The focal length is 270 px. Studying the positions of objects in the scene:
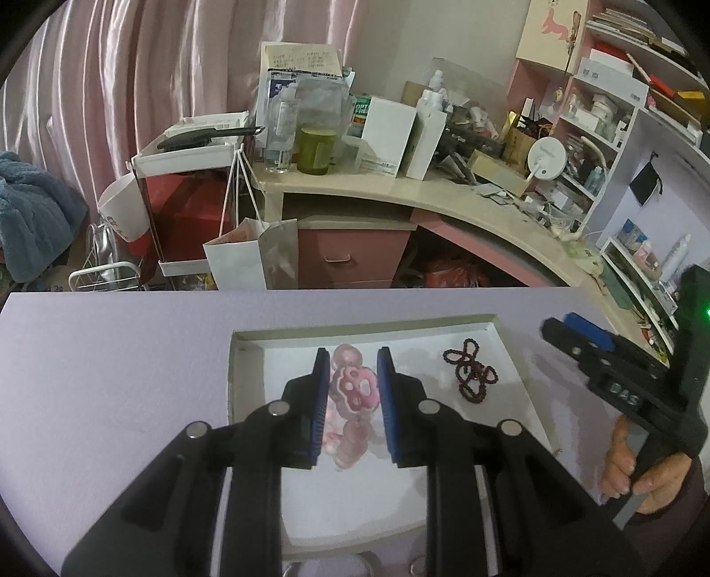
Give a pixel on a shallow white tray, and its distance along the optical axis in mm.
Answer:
(248, 382), 213 mm

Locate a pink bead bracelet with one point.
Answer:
[355, 391]

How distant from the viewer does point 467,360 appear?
0.912 feet

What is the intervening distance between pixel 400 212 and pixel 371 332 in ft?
1.649

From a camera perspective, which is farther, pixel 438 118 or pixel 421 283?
pixel 421 283

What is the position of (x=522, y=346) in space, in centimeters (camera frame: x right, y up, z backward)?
(22.9, -7.7, -31.5)

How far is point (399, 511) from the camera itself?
162 millimetres

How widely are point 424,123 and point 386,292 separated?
49.1cm

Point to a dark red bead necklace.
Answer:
(473, 375)

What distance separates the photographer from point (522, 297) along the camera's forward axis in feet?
1.287

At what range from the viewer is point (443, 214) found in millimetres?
656

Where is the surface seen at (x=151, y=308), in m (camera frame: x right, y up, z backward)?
(-0.225, -0.021, -0.241)

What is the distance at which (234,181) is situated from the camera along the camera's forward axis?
0.442 metres

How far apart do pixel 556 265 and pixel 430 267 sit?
53.1 cm

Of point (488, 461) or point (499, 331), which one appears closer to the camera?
point (488, 461)

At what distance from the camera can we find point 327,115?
0.508 m

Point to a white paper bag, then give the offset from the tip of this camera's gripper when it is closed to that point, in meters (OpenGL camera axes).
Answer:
(248,258), offset (-0.200, 0.095, -0.357)

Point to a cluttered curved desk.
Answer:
(399, 191)

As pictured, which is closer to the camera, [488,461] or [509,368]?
[488,461]

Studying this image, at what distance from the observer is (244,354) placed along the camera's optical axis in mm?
228

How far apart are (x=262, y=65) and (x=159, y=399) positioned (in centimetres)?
66.1

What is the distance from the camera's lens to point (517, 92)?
2.560 ft
